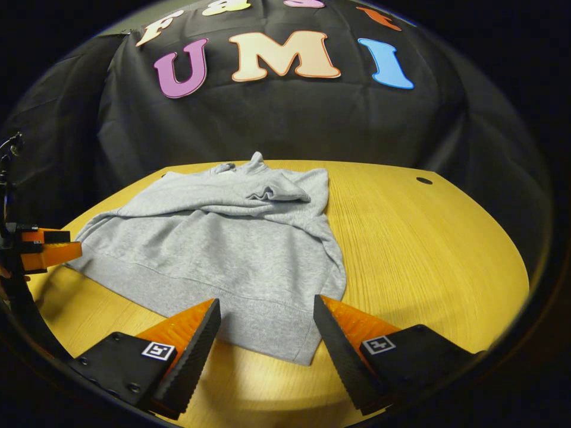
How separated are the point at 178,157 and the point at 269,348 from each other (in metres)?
0.829

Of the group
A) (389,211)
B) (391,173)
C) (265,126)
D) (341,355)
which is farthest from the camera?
(265,126)

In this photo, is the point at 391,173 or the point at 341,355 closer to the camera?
the point at 341,355

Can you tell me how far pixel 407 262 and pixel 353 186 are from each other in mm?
253

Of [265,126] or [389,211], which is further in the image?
[265,126]

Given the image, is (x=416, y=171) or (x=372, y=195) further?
(x=416, y=171)

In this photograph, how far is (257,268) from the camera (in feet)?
0.673

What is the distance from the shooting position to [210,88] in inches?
19.95

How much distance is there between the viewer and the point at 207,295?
0.536 feet

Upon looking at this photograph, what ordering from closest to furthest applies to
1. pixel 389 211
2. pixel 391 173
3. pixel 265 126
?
pixel 389 211 → pixel 391 173 → pixel 265 126

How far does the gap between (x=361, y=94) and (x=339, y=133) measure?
0.620 ft

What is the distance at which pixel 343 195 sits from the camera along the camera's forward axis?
37.8 centimetres

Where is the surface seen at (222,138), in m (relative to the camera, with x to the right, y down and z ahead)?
(-0.228, -0.321, 0.631)

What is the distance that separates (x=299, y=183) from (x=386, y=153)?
0.420 meters

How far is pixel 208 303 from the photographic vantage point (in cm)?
12.4

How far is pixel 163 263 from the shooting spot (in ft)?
0.650

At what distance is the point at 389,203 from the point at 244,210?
282 mm

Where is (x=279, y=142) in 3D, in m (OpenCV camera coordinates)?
(-0.015, -0.281, 0.622)

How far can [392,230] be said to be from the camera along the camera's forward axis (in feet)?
0.880

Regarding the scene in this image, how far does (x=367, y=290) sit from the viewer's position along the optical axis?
0.579 ft

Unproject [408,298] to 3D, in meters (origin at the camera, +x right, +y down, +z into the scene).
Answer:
(0.141, 0.104, 0.158)

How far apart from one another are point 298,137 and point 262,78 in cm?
28.0

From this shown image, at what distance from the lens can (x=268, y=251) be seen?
231 mm
